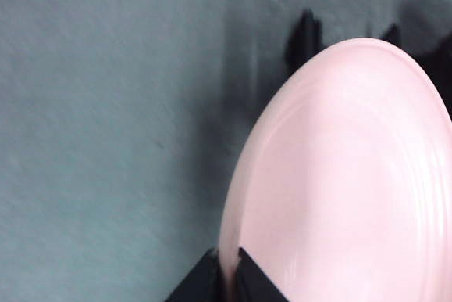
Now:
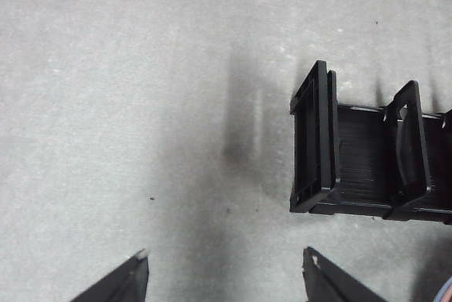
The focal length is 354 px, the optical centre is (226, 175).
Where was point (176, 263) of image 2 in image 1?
[183, 198]
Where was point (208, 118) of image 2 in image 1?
[206, 69]
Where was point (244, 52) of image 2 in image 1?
[239, 3]
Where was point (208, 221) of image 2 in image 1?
[210, 162]
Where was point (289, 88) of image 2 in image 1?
[282, 37]
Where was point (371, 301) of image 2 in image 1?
on the gripper
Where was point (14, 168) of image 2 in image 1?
[38, 121]
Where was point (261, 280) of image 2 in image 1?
hidden
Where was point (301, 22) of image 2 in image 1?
out of view
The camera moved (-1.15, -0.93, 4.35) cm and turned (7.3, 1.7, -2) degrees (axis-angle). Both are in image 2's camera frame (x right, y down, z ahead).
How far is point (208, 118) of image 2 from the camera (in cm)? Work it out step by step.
Same point in image 1: (206, 69)
Lens distortion: small
Without the rotation = (206, 69) rotated by (-7.3, -1.7, 2) degrees = (199, 116)
Disparity in x = 199 − 208 = -9 px, too small to triangulate
Depth by eye ≈ 37.1 cm
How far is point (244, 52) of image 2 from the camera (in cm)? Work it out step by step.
Same point in image 1: (239, 3)
Lens distortion: small
Without the rotation = (239, 3) rotated by (-7.3, -1.7, 2) degrees = (233, 56)
Disparity in x = 233 − 244 = -11 px
Pixels from centre = 233 − 226 = 7 px
Depth = (focal length × move right − pixels from centre × move ahead) ÷ disparity = (354 × (-1.15) − 7 × 4.35) ÷ (-11) = (-407.1 − 30.45) ÷ (-11) = -437.55 ÷ (-11) = 39.8 cm
